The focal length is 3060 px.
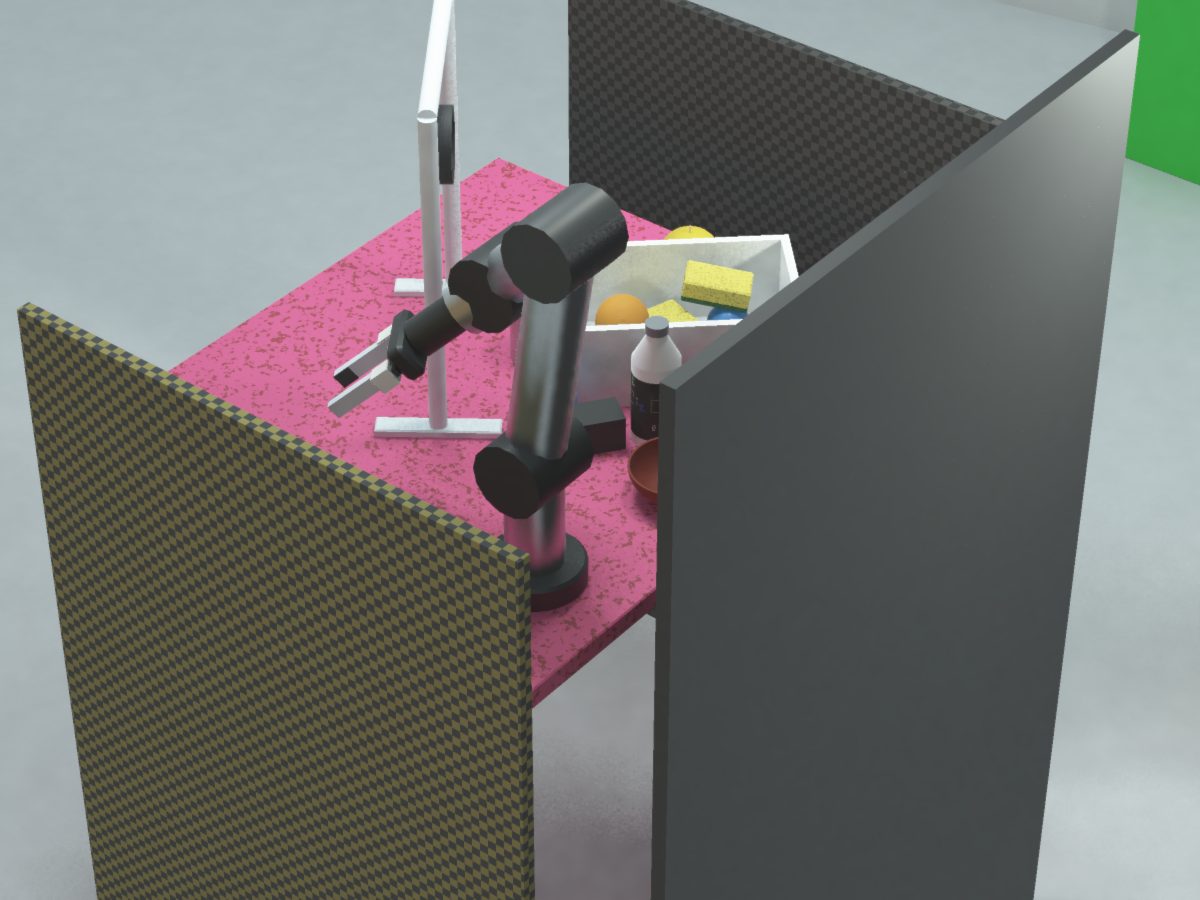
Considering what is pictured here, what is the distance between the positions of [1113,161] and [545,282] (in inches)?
31.35

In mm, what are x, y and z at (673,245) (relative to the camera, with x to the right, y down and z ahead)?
(96, -267, 4000)

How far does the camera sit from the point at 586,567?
11.833ft

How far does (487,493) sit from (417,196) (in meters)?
2.527

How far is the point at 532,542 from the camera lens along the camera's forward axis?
3.556 m

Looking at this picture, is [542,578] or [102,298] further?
[102,298]

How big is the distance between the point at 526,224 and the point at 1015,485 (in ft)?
2.828

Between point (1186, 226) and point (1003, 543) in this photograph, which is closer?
point (1003, 543)

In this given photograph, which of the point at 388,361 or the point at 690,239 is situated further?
the point at 690,239

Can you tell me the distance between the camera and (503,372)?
397.4cm

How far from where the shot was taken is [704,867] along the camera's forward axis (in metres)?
3.509

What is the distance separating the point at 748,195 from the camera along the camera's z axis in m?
4.369

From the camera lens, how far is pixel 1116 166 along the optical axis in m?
3.689

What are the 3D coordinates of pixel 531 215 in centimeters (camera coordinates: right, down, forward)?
(-7.3, -25.1, 328.5)

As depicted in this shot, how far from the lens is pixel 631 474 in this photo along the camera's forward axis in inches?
146.95

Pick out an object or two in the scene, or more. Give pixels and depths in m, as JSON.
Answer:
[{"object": "bottle", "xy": [647, 375], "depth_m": 3.773}, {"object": "sponge", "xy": [717, 286], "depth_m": 3.945}]

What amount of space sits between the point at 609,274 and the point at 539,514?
0.581 m

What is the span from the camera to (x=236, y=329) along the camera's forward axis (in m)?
4.051
